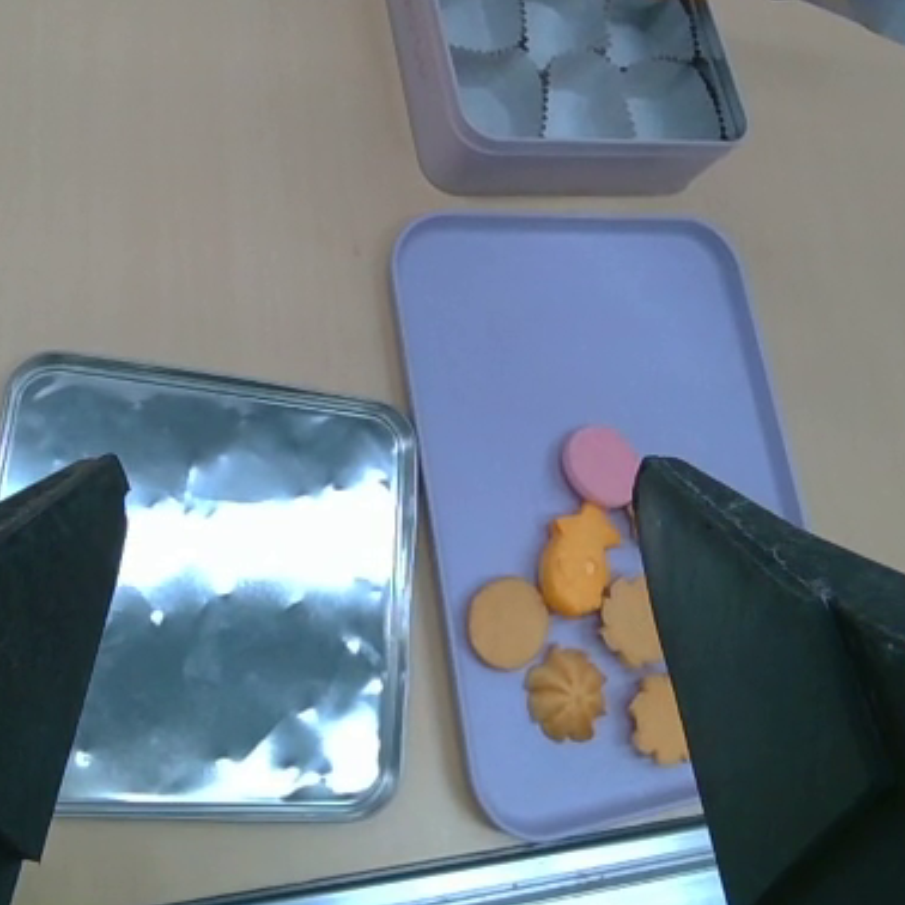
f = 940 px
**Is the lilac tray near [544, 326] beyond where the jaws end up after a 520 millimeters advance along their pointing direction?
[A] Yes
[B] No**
[B]

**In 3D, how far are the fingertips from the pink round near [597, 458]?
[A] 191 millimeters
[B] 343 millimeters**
[B]

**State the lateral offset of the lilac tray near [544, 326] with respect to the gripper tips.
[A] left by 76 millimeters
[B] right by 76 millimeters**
[B]

